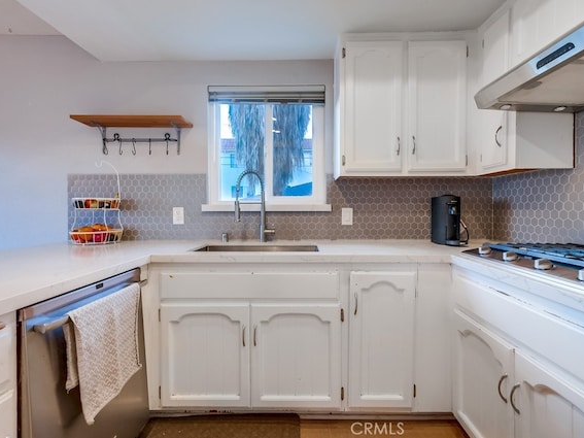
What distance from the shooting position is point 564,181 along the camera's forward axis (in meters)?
1.46

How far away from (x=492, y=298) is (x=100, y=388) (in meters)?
1.49

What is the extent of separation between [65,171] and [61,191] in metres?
0.14

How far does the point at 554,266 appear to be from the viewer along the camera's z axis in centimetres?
105

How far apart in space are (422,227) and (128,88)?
2.23 m

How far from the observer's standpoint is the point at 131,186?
2.07 meters

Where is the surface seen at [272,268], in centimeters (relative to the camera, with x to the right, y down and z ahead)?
(-10, 25, 148)

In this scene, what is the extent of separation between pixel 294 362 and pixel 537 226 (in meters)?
1.50

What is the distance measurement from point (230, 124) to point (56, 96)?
1.20 metres

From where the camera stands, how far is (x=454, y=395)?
1.46 metres

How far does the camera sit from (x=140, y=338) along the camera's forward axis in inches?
56.2

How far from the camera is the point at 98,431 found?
3.69 feet

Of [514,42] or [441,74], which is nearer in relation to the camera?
[514,42]

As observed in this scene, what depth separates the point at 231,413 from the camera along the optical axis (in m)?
1.59

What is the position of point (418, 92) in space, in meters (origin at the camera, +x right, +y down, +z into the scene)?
(0.72, -0.72, 1.70)

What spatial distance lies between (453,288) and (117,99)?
2382 mm

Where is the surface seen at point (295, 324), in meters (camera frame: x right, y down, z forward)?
(0.01, 0.53, 1.49)

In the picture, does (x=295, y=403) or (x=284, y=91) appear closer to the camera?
(x=295, y=403)

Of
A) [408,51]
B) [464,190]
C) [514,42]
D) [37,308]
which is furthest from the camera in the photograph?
[464,190]

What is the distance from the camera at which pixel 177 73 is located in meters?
2.06

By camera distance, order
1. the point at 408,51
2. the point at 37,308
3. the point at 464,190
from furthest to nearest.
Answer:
the point at 464,190 > the point at 408,51 > the point at 37,308

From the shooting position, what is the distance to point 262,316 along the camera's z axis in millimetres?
1479

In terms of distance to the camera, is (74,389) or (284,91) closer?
(74,389)
